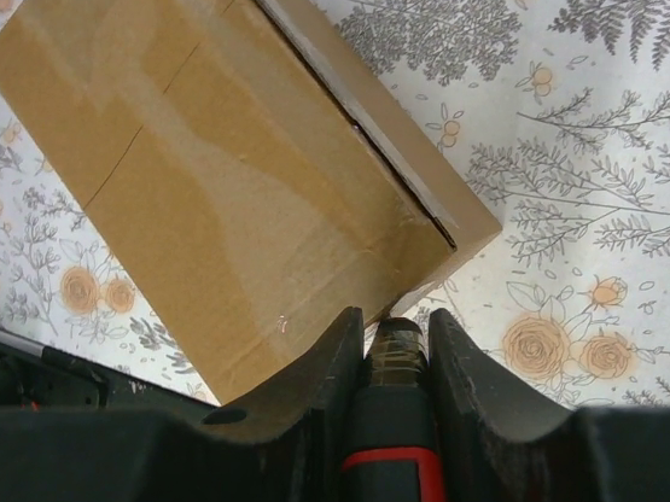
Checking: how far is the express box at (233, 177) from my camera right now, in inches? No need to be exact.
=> The express box at (233, 177) lies at roughly 8 inches from the camera.
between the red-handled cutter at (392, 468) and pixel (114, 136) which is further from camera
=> Of the red-handled cutter at (392, 468) and pixel (114, 136), the one farther from the camera is pixel (114, 136).
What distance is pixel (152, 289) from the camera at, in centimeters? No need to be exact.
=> Along the camera's viewing axis, pixel (152, 289) is 22 centimeters out.
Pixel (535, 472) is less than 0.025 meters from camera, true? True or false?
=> false
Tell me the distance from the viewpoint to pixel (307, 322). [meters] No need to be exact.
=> Seen from the camera, pixel (307, 322) lies at a depth of 0.19 meters.
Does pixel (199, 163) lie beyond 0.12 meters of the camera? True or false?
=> true
